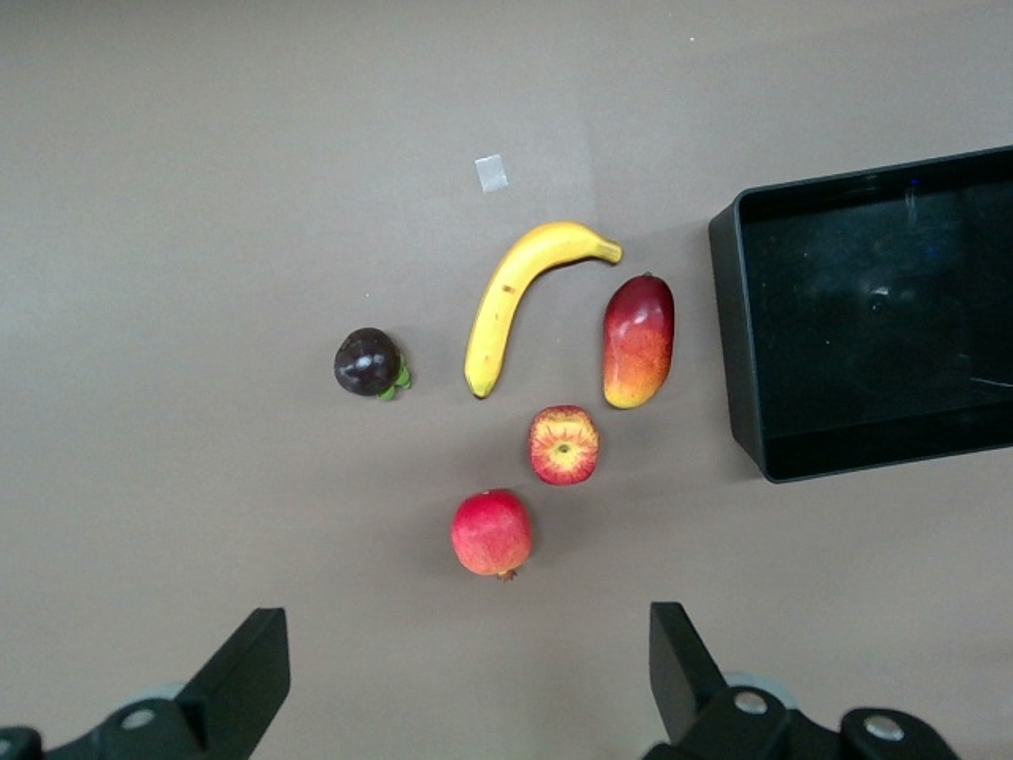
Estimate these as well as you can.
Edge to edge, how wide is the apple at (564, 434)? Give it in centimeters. 6.3 centimeters
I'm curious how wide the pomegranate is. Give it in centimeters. 7.3 centimeters
